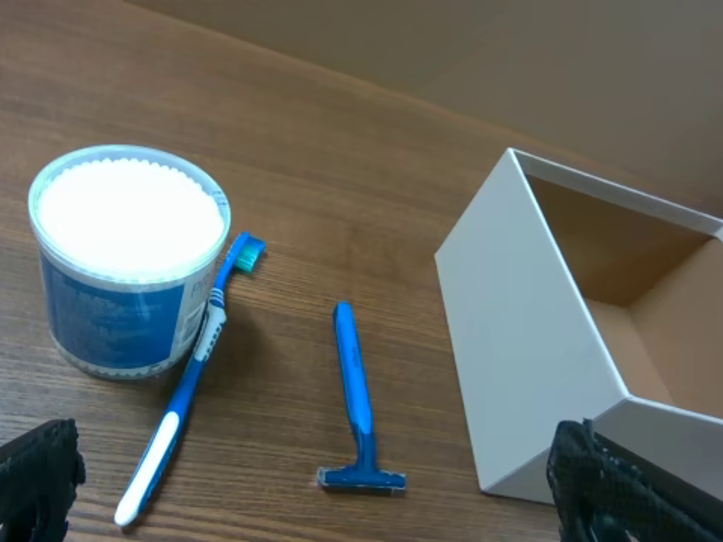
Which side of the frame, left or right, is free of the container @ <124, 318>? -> Right.
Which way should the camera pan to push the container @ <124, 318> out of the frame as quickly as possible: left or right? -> Right.
